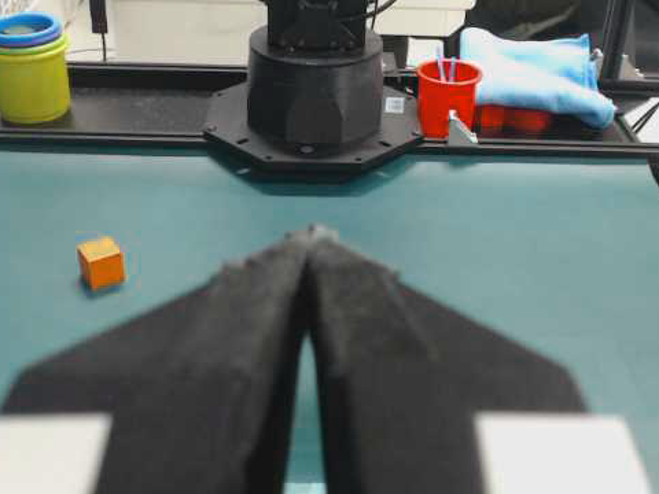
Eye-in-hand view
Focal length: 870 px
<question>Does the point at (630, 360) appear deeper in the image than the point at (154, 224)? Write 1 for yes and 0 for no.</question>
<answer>0</answer>
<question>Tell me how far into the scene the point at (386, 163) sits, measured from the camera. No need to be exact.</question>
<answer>77 centimeters</answer>
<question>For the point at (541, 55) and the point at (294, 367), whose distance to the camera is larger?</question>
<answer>The point at (541, 55)</answer>
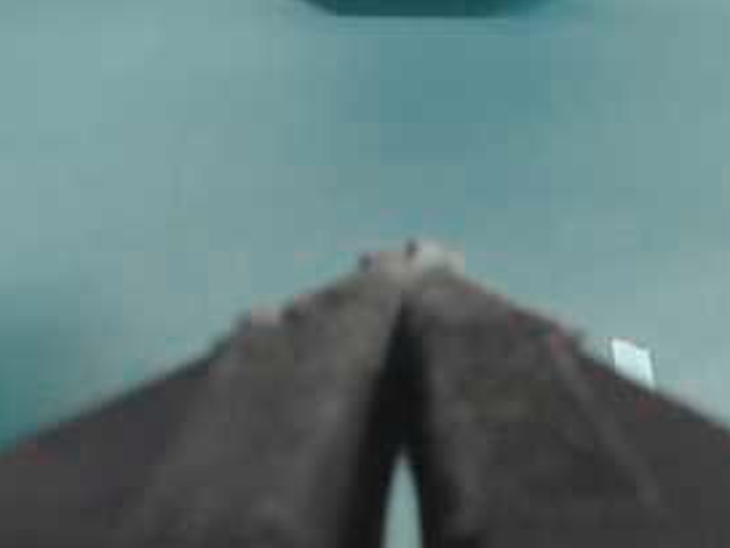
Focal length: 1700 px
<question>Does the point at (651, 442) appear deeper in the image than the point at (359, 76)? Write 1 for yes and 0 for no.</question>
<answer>0</answer>
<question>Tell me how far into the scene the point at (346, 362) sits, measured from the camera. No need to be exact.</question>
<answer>10 centimeters</answer>
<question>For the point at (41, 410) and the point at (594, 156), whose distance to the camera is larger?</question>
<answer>The point at (594, 156)</answer>
